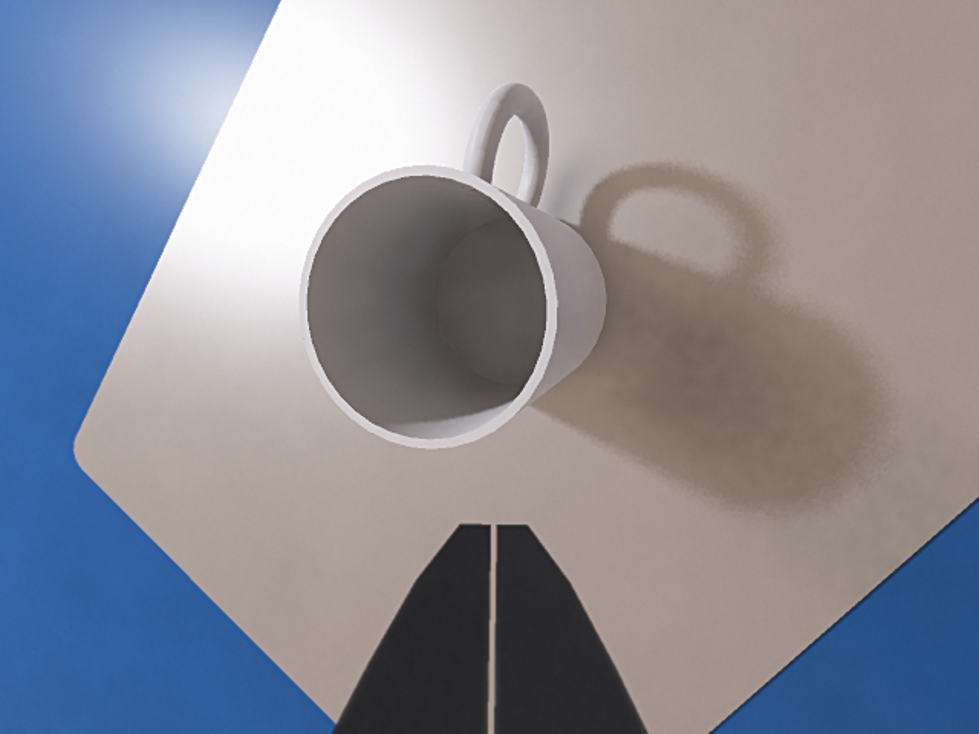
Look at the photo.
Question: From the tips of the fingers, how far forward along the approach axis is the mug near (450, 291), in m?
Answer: 0.190

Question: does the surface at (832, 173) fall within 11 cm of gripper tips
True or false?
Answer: False.

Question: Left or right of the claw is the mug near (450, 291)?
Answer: left

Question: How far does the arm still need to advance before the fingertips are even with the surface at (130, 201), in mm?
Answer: 269

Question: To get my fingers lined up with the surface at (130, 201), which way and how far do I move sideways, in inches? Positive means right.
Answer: -8.7

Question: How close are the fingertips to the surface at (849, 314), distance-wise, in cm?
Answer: 20.1

